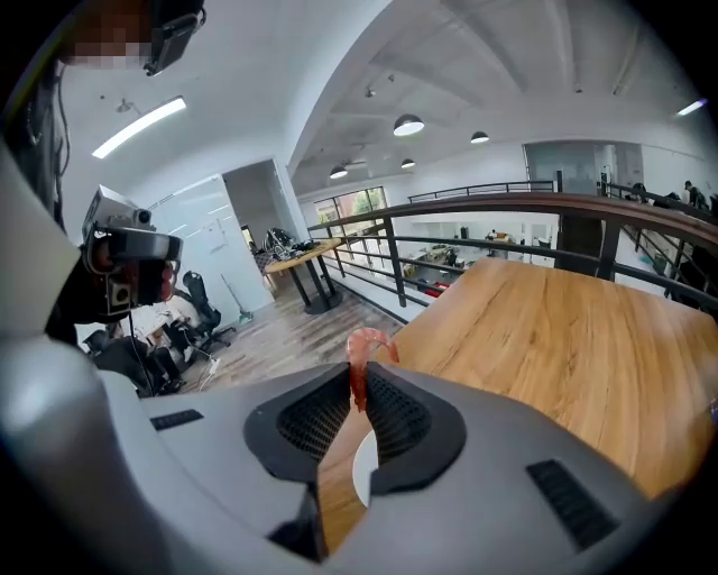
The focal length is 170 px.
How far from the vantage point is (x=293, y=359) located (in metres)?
1.429

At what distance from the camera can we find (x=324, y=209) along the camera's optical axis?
5434 mm

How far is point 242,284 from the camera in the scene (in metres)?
2.290

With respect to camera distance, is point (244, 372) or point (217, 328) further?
point (217, 328)

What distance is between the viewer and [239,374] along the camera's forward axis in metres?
1.400

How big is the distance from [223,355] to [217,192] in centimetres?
217.2

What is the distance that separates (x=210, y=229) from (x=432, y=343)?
2.804 meters

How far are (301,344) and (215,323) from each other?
1.369m

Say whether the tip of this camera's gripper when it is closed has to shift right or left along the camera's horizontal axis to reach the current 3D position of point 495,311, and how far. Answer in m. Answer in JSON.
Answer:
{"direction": "right", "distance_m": 0.349}

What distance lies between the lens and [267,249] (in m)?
1.683

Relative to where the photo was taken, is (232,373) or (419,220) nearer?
(232,373)

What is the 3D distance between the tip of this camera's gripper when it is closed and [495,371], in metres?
0.312

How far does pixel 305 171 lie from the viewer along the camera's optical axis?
392.2cm

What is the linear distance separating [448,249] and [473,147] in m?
4.042

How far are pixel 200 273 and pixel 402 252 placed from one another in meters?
5.657

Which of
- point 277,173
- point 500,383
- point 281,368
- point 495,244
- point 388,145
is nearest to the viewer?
point 500,383

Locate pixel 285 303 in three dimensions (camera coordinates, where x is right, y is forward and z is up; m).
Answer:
(-1.127, 2.524, -0.278)

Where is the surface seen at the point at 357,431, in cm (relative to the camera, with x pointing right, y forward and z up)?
(0.0, 24.8, -26.0)

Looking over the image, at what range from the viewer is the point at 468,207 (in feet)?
2.060

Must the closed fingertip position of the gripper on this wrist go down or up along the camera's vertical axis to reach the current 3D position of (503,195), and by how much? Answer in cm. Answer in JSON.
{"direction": "up", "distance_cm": 40.5}

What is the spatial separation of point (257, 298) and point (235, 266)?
598mm

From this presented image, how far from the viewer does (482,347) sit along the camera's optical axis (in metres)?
0.294

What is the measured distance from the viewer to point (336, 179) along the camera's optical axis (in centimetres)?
440.6

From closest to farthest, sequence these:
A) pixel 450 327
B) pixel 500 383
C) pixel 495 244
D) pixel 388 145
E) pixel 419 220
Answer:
1. pixel 500 383
2. pixel 450 327
3. pixel 495 244
4. pixel 388 145
5. pixel 419 220

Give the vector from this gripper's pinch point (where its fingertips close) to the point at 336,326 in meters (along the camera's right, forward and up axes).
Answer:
(-0.214, 1.593, -0.359)

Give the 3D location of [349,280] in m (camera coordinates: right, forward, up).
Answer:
(-0.112, 2.309, 0.080)

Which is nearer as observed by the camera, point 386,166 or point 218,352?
point 218,352
